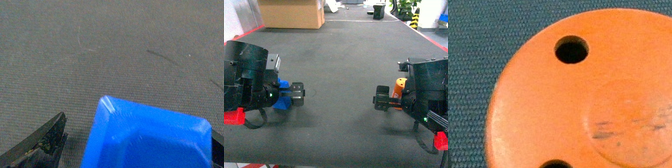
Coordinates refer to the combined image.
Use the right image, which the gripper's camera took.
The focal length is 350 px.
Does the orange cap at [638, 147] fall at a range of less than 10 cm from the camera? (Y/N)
Y
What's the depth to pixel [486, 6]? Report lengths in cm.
17.5 cm
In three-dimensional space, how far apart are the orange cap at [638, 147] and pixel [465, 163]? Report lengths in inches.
3.4 in
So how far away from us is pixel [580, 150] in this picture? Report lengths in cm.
6.6 cm
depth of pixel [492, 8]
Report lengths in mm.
175 mm
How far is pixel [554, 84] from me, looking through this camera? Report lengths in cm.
7.1 cm
